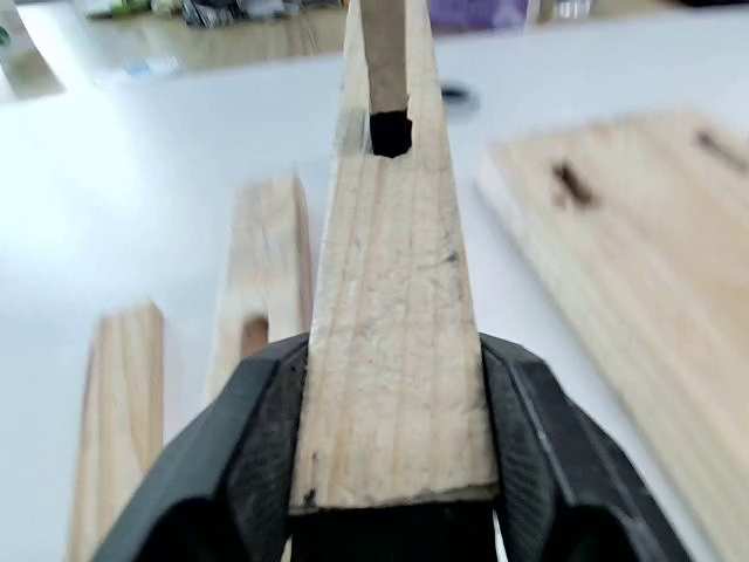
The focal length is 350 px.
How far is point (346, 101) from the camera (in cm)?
13.8
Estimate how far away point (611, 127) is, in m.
0.211
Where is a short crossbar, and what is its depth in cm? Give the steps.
Position in the image: (115, 399)
Opposite edges: (83, 429), (162, 438)
Apparent span = √((162 − 83)² + (438 − 429)²) = 80 px
True span ≈ 3.1 cm
Distance = focal length × true span / apparent span = 350 × 3.1 / 80 = 13.6 cm
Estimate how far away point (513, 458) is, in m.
0.064
